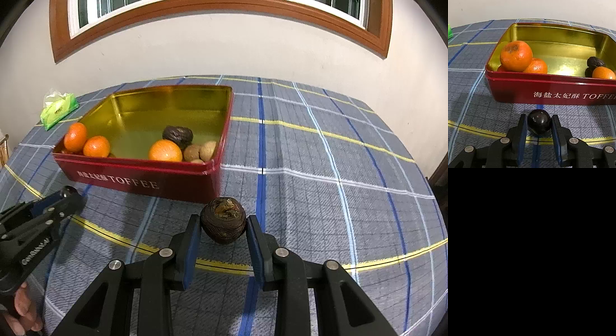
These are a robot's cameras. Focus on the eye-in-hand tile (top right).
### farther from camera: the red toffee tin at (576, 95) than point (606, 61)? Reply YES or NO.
NO.

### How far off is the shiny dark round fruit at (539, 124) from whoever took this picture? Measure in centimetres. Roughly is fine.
11 centimetres.

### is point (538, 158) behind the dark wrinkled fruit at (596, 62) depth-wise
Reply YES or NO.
NO.

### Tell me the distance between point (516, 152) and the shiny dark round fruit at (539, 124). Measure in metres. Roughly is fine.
0.04 metres.

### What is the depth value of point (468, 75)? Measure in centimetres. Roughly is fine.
19 centimetres.

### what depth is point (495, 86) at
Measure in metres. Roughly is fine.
0.13 metres.

